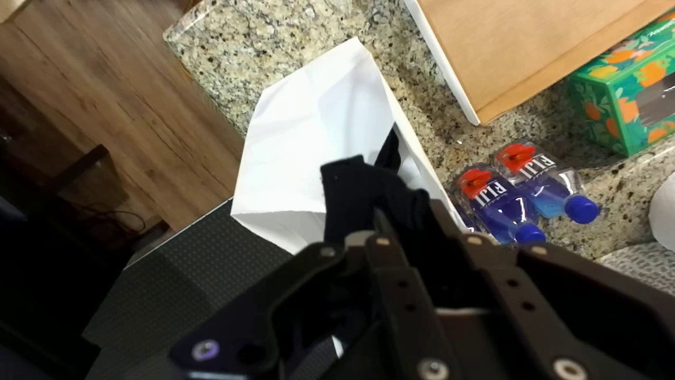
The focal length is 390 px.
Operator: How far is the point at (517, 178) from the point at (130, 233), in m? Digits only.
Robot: 1.532
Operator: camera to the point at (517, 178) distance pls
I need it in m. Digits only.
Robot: 0.538
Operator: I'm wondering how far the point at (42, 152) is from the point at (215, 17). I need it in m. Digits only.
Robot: 1.306
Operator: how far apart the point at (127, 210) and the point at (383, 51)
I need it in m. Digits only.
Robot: 1.385
